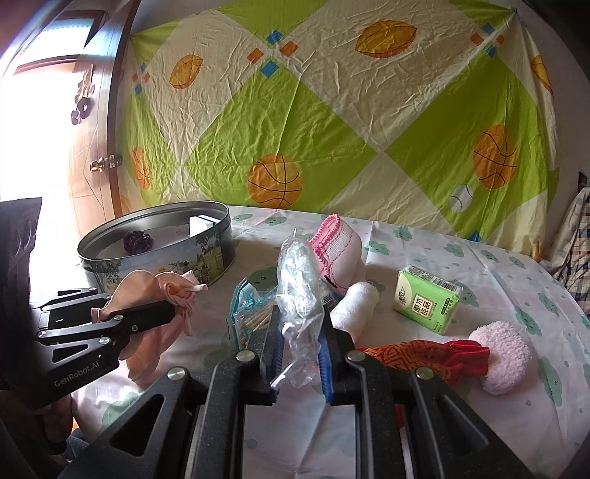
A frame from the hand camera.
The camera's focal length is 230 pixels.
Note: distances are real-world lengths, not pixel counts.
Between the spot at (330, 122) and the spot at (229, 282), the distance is 15 inches.
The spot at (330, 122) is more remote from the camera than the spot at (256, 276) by 5 inches.
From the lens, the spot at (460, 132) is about 14 inches away.
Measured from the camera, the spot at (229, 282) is 11 inches away.
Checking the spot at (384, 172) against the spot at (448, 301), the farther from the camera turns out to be the spot at (384, 172).
